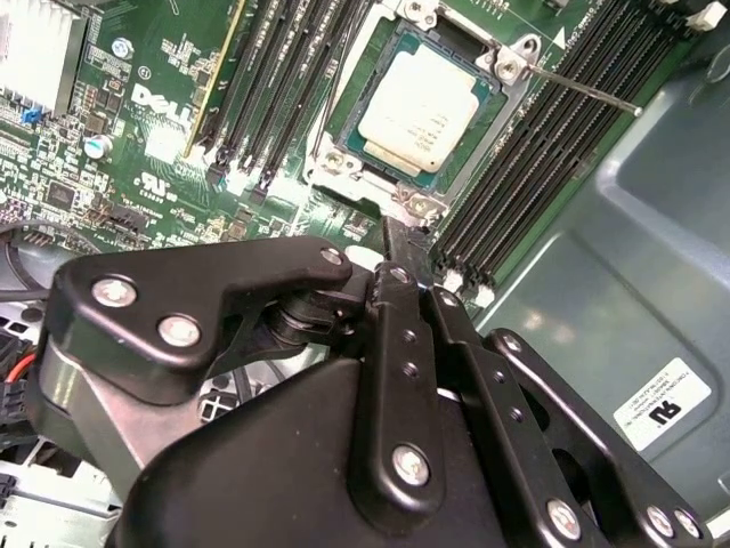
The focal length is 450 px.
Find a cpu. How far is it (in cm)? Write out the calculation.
Location: (420, 109)
Opposite edges: (391, 154), (451, 62)
Size in the image = √((451 - 391)² + (154 - 62)²) = 110 px
Physical size ≈ 4.5 cm
Depth = focal length · physical size / size in the image = 450 · 4.5 / 110 = 18.4 cm
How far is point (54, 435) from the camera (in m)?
0.075
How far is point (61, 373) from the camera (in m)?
0.068
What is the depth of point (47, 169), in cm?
20.8
